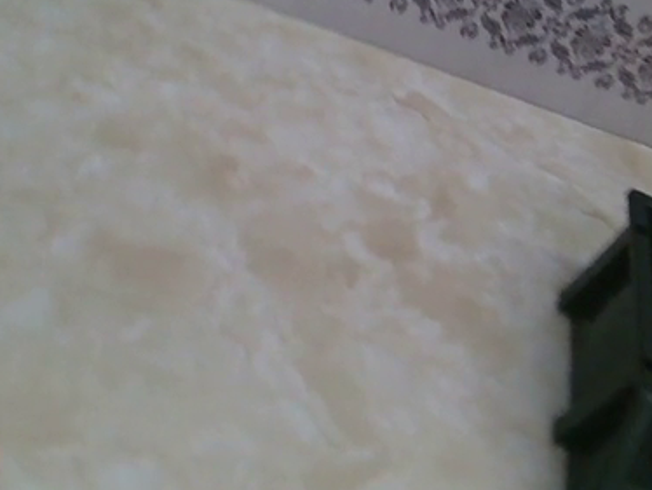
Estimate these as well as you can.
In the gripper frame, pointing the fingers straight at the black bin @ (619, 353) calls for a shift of 14 centimetres right and 14 centimetres down.
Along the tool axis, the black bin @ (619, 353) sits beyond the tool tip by 19 centimetres.
